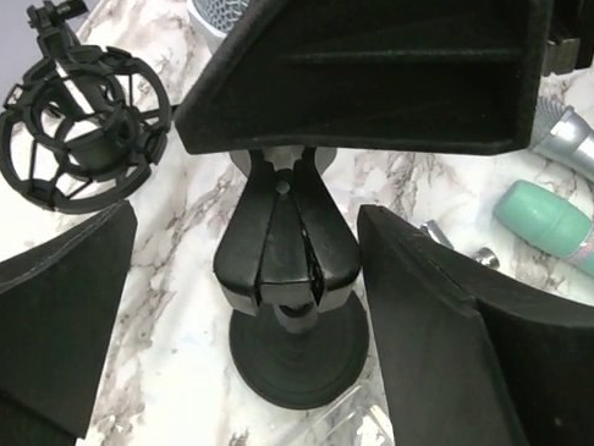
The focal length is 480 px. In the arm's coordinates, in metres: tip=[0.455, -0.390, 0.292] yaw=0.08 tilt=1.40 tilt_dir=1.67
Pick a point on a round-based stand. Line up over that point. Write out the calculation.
Round-based stand: pixel (300, 372)
Going straight down, the gripper lands at: (249, 218)
Error right in the image ≈ 0.011 m
Error up in the image ≈ -0.019 m
Image right, in the arm's axes = (cos(yaw), sin(yaw)) = (cos(0.08), sin(0.08)) = (0.997, 0.080)
Image up, in the arm's axes = (-sin(yaw), cos(yaw)) = (-0.080, 0.997)
Move = error right · image right + error up · image up = 0.011 · (0.997, 0.080) + (-0.019) · (-0.080, 0.997) = (0.012, -0.018) m
New position = tip + move = (0.455, -0.390) + (0.012, -0.018) = (0.467, -0.408) m
Distance to move = √(0.012² + (-0.018)²) = 0.022 m
Already lined up (within 0.02 m)? 0.022 ≥ 0.02, so no
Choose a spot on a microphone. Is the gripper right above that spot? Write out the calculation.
Microphone: pixel (564, 137)
Going straight down, the gripper lands at: (249, 218)
Error right in the image ≈ 0.241 m
Error up in the image ≈ 0.160 m
Image right, in the arm's axes = (cos(yaw), sin(yaw)) = (cos(0.08), sin(0.08)) = (0.997, 0.080)
Image up, in the arm's axes = (-sin(yaw), cos(yaw)) = (-0.080, 0.997)
Move = error right · image right + error up · image up = 0.241 · (0.997, 0.080) + 0.160 · (-0.080, 0.997) = (0.227, 0.179) m
New position = tip + move = (0.455, -0.390) + (0.227, 0.179) = (0.682, -0.211) m
Distance to move = √(0.227² + 0.179²) = 0.289 m
Lined up (within 0.02 m)? 0.289 ≥ 0.02, so no
